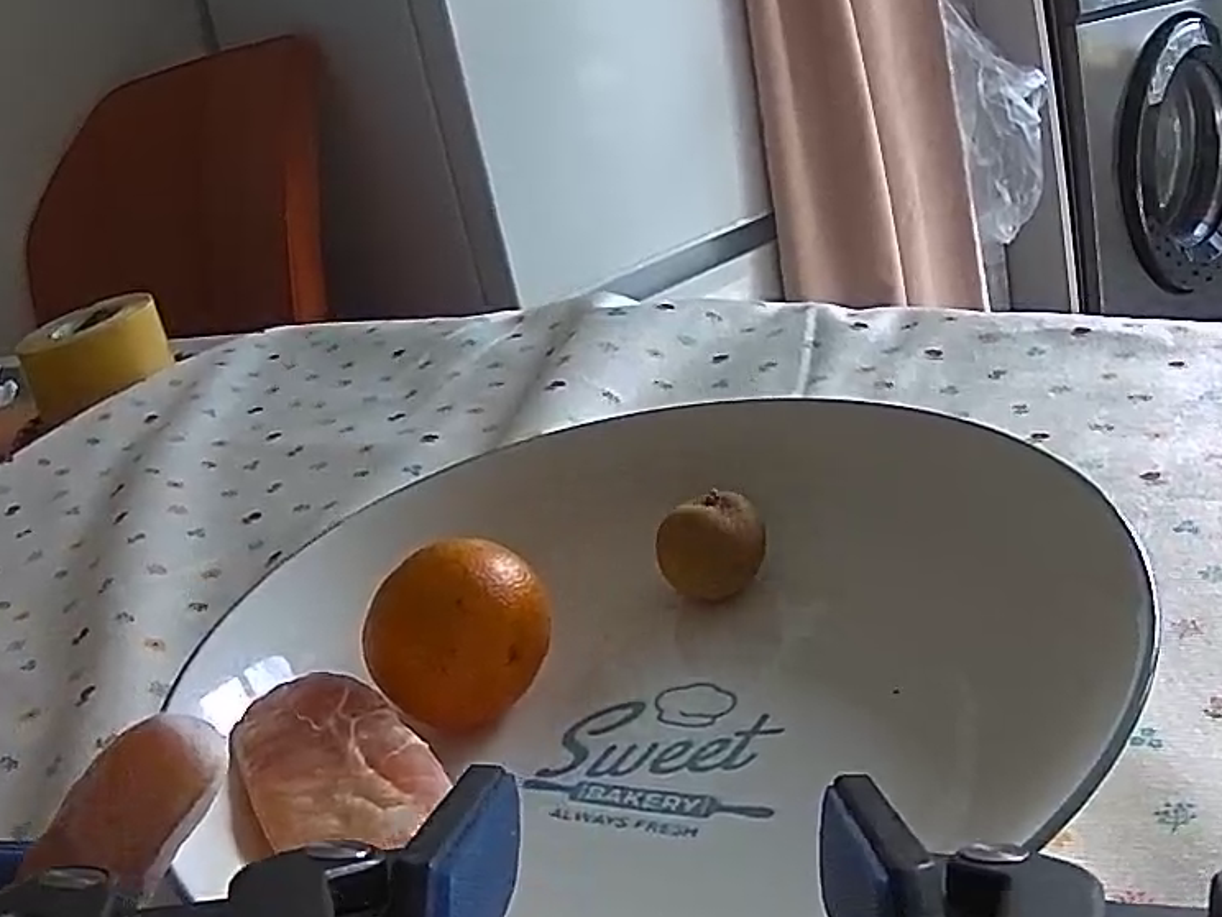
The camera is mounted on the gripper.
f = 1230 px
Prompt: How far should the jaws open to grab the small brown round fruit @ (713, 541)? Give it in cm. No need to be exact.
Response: 3 cm.

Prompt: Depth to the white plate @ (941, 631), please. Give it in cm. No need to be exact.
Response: 27 cm.

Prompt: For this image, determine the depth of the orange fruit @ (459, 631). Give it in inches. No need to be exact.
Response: 10 in.

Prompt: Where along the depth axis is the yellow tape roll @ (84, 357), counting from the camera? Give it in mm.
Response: 567 mm.

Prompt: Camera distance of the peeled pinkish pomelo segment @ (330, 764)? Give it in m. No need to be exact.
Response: 0.23 m.

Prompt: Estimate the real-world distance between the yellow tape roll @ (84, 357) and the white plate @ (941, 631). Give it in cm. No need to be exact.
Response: 47 cm.

